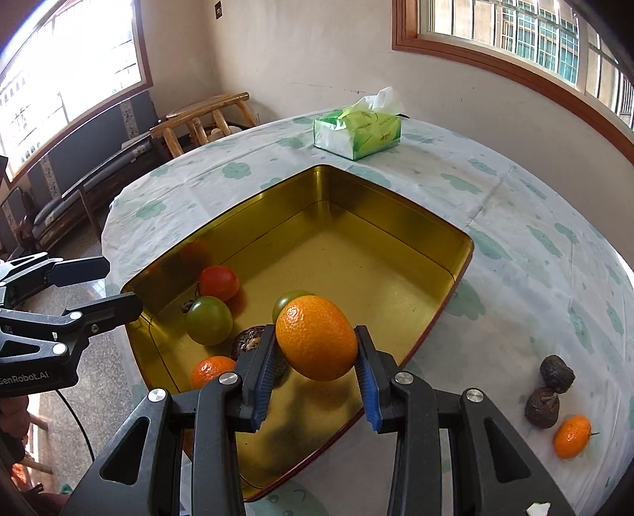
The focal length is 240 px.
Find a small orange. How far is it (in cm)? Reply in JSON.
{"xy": [316, 335], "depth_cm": 9.6}
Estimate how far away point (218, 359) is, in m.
0.128
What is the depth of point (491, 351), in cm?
15.2
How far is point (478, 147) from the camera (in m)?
0.413
